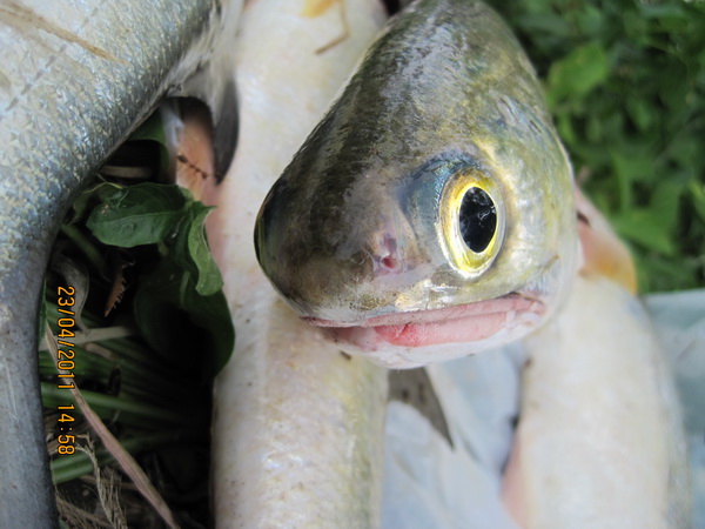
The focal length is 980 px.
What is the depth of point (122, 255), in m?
0.182
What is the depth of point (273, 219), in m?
0.150
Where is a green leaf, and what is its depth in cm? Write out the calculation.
Pixel: (183, 320)
Edge pixels: (147, 274), (221, 367)
Apparent size = sqrt((221 - 147)**2 + (367 - 274)**2) = 119 px
True size ~ 2.2 cm
Distance = focal length * true size / apparent size = 980 * 2.2 / 119 = 18.1 cm
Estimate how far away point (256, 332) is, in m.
0.183
